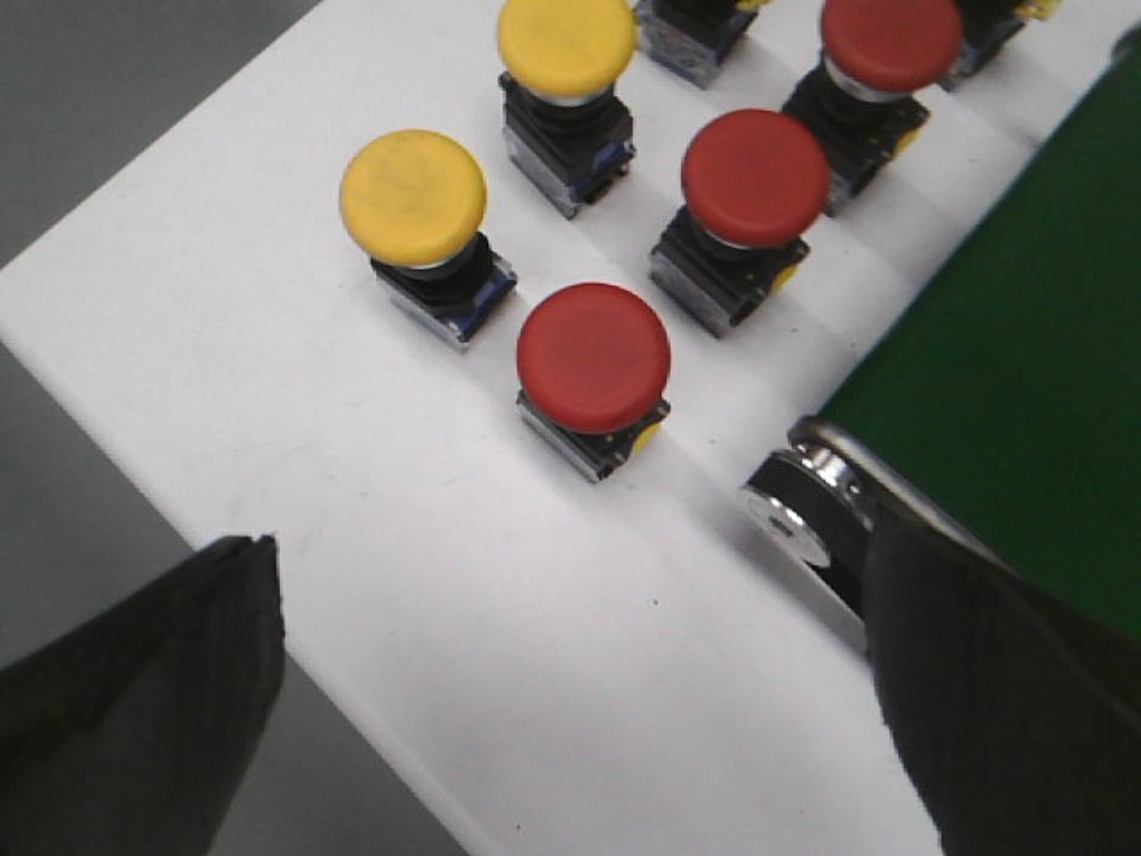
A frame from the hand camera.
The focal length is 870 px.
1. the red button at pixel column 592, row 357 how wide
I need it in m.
0.037 metres
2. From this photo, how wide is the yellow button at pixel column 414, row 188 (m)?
0.037 metres
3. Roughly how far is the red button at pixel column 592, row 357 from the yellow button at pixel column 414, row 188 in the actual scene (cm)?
6.5 centimetres
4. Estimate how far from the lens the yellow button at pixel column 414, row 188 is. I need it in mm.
226 millimetres
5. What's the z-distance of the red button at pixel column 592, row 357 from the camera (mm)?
215 millimetres
